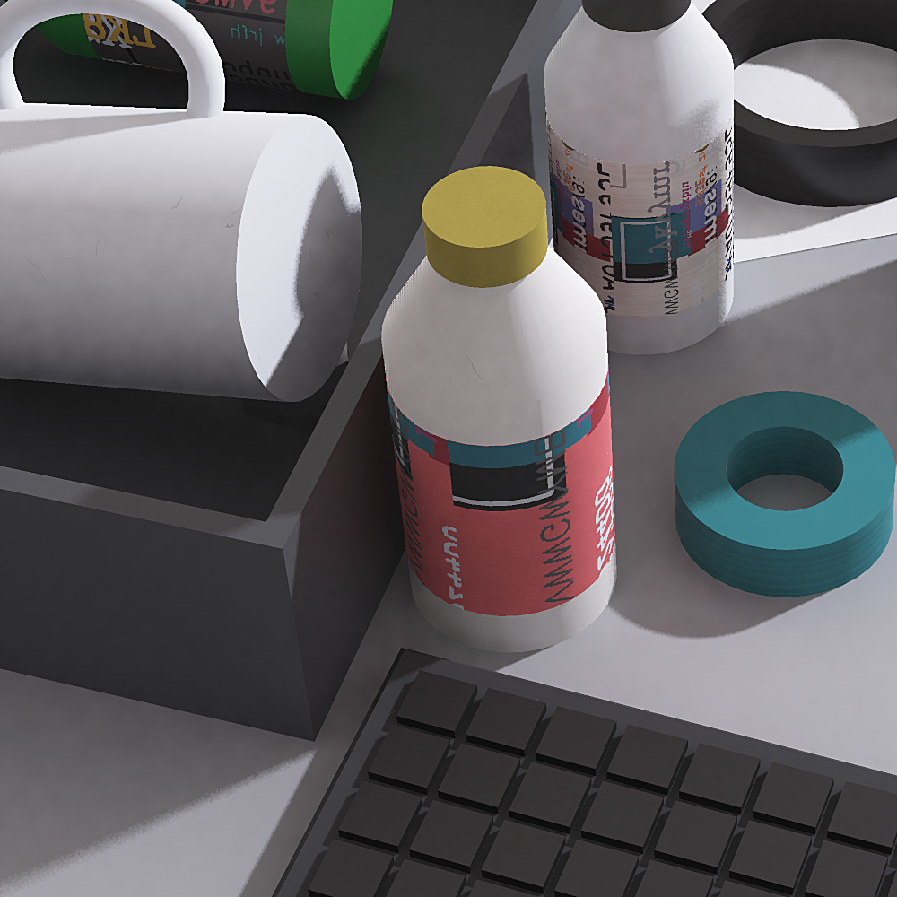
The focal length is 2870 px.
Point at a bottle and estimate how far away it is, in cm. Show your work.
Position in the image: (500, 422)
Endpoints: (390, 414), (609, 403)
Span in the image = sqrt((609 - 390)^2 + (414 - 403)^2) = 219 px
Physical span ≈ 5.6 cm
Depth = focal length * physical span / span in the image = 2870 * 5.6 / 219 = 73.4 cm
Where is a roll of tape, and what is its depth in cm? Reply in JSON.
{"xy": [779, 537], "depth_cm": 76.6}
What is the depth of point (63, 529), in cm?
72.3
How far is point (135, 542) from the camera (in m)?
0.716
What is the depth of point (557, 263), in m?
0.709
